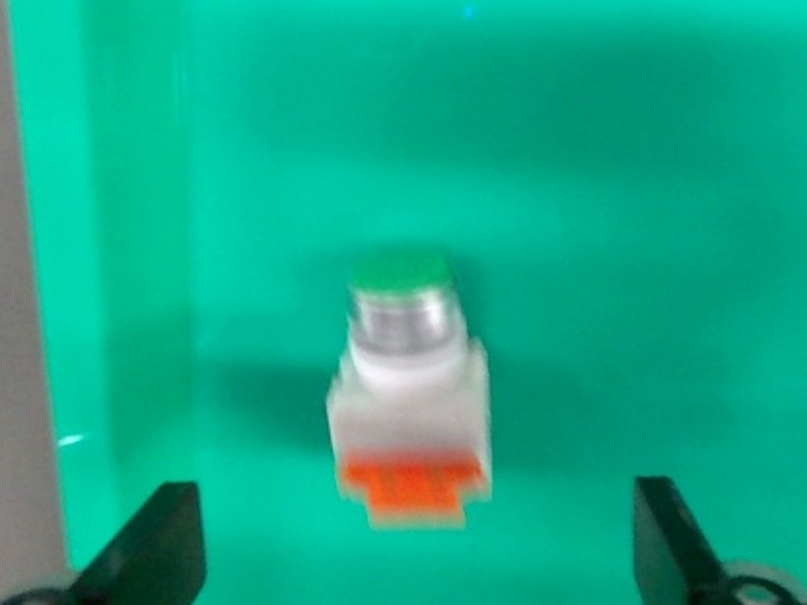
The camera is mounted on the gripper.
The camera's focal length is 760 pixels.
Q: Does the hand's line of travel pass the grey orange-marked button at column 409, row 384 at a distance of 40mm or less?
A: yep
Q: How far forward, along the gripper's axis, is the grey orange-marked button at column 409, row 384 from the tips of the jaws? Tell me briefly.
A: It's 16mm.
